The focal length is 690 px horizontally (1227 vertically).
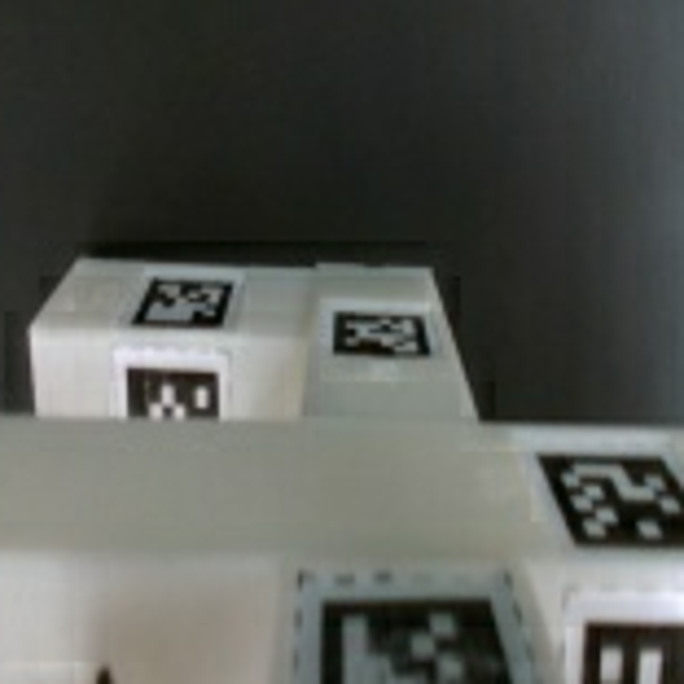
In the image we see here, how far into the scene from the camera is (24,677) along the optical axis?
0.266 ft

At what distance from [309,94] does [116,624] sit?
0.356ft

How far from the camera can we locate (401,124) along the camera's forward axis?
0.572 feet

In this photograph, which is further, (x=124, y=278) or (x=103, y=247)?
(x=103, y=247)

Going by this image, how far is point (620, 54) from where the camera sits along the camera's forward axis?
171 mm

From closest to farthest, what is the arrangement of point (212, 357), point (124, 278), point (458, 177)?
point (212, 357) < point (124, 278) < point (458, 177)

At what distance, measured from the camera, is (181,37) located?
0.563ft

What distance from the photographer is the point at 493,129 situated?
6.86 inches

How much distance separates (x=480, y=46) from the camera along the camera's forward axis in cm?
17.1

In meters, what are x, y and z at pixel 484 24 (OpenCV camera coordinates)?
(0.035, -0.044, 0.171)

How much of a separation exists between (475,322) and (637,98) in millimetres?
51

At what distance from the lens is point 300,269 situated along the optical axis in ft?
0.567

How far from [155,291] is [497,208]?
8.6 cm

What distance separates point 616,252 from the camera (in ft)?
0.585

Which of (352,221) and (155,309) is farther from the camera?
(352,221)

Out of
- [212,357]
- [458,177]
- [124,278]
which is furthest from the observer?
[458,177]

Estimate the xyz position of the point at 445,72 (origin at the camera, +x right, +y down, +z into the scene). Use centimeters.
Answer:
(2.6, -3.8, 17.2)

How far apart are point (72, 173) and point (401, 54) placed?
84mm

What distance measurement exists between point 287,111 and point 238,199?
0.018 m

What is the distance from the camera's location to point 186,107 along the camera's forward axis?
6.85 inches

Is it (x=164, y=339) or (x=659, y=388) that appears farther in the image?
(x=659, y=388)

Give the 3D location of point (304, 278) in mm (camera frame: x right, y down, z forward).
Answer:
(-9, -8, 160)
